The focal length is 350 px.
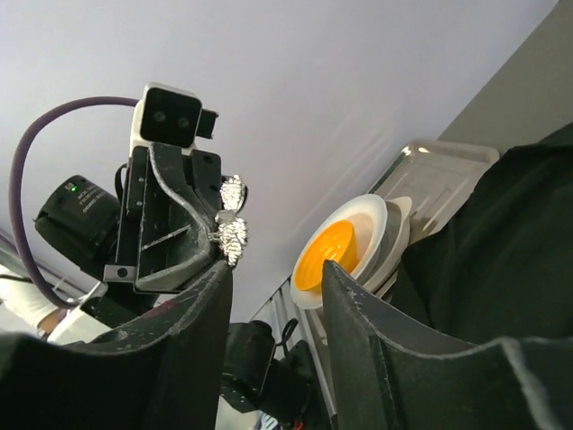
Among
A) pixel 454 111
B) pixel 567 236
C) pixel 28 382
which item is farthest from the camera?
pixel 454 111

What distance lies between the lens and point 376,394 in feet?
0.203

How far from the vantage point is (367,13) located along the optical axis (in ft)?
1.983

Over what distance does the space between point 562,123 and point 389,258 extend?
0.252 meters

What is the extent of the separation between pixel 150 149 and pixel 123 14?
0.464 metres

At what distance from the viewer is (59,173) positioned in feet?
2.085

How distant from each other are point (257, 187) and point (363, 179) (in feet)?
0.683

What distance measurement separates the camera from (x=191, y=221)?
0.636 feet

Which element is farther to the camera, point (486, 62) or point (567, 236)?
point (486, 62)

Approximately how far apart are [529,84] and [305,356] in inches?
19.87

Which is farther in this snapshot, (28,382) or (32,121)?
(32,121)

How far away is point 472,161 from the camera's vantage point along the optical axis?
489 mm

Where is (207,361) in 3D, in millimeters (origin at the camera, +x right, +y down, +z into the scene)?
(-20, 38, 90)

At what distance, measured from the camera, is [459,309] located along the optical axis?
349 millimetres

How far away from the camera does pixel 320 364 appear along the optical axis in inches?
18.83

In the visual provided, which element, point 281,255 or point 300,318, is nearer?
point 300,318

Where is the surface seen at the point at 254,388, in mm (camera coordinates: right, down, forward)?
(-35, 193, 387)

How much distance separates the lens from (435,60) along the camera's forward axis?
64.0cm

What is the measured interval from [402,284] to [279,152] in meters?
0.352

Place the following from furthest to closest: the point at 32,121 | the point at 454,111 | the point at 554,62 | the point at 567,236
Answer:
1. the point at 454,111
2. the point at 32,121
3. the point at 554,62
4. the point at 567,236

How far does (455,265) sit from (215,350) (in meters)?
0.338

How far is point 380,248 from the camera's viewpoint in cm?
46.3

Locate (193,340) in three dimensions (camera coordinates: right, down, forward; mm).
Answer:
(-20, 28, 77)
